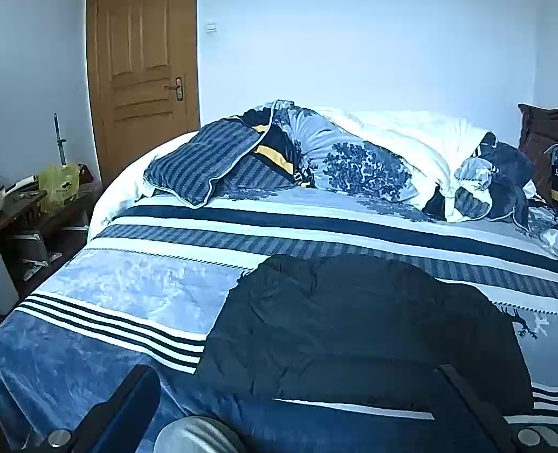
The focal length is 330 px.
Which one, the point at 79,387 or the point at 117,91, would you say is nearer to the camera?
the point at 79,387

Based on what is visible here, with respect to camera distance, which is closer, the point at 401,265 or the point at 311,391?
the point at 311,391

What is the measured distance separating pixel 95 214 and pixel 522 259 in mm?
1496

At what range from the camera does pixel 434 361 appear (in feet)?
1.371

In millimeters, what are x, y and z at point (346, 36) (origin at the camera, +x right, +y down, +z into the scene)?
(428, -1287, 1927)

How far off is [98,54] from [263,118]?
1.885m

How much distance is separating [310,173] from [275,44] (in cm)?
127.1

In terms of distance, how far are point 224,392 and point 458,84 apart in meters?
2.345

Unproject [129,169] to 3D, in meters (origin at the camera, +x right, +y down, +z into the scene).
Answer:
(-0.610, -0.247, 1.250)

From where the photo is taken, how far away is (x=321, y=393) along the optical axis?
0.416m

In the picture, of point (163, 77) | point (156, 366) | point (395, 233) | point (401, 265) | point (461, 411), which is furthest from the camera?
point (163, 77)

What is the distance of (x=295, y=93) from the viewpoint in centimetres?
215.2

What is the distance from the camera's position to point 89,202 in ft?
5.905

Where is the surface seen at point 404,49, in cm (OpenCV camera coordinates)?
(81.7, -122.4, 189.5)

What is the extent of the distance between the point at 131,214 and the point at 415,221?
0.988 m

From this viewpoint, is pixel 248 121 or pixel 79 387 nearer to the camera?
pixel 79 387

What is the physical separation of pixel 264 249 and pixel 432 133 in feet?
2.889

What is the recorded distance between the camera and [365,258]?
623mm

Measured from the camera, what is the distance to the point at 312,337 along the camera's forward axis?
1.513 feet

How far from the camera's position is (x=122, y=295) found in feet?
2.198

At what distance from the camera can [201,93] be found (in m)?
2.224

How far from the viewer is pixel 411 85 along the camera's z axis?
78.57 inches

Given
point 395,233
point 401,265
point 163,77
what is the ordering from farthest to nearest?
point 163,77 → point 395,233 → point 401,265
